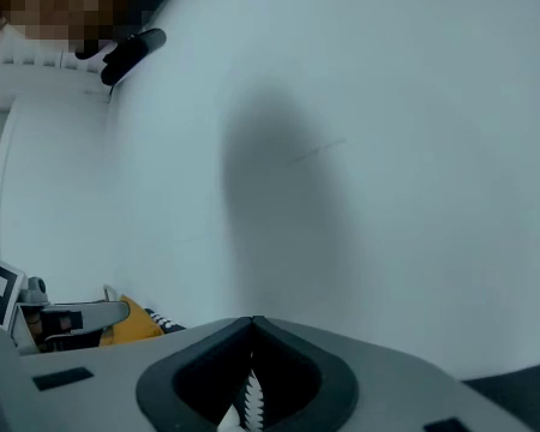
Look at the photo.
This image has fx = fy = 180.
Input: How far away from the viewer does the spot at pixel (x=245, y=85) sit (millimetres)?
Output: 344 millimetres.
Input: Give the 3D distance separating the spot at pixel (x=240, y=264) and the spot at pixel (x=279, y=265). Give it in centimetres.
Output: 9.6 centimetres.
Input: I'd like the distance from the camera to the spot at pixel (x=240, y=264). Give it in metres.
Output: 0.364 metres.
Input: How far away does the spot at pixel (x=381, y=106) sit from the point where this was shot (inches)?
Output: 8.2 inches.
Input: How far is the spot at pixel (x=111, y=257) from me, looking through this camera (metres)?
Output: 1.042 metres.
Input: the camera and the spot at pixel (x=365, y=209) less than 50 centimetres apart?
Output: Yes.
